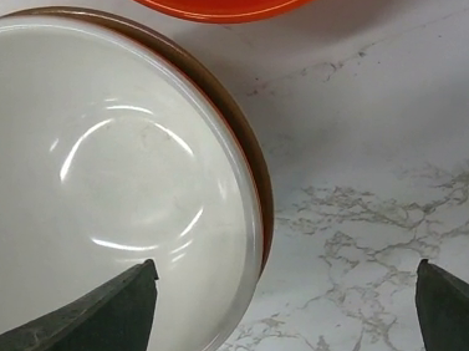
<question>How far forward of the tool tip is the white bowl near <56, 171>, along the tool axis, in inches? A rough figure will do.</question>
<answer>2 in.</answer>
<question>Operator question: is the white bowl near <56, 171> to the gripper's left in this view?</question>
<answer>Yes</answer>
